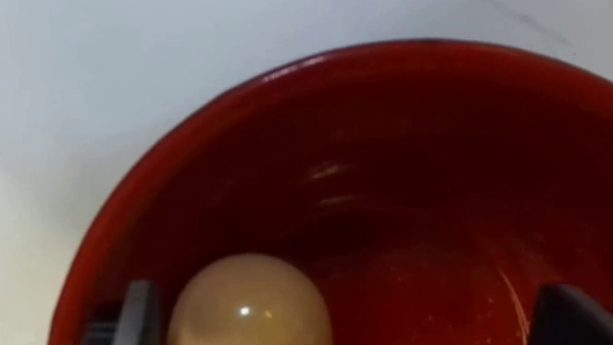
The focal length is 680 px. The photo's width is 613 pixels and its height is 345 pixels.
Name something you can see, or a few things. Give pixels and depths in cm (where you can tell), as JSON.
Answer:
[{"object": "egg", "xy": [256, 332], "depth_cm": 17.8}, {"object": "red bowl", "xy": [435, 73]}]

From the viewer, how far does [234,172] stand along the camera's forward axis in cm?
17.8

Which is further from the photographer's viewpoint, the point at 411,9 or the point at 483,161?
the point at 411,9

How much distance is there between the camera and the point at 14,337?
0.677 feet

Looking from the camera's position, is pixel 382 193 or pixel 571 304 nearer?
pixel 571 304

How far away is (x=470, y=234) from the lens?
208mm

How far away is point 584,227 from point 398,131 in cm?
5.7

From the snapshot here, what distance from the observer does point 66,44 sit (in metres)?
0.206

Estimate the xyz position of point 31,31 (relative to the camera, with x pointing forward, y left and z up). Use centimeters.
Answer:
(20.6, 8.5, 4.4)

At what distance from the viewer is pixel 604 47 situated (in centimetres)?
21.5

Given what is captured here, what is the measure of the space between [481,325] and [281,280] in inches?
2.60

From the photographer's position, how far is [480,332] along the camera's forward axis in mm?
210

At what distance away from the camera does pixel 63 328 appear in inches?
5.97

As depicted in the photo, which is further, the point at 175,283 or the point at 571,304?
the point at 175,283

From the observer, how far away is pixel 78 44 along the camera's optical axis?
0.678 feet

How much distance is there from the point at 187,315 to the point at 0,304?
0.072 m

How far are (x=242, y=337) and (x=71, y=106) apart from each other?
91mm

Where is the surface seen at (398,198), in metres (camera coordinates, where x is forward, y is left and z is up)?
(0.205, -0.026, -0.008)
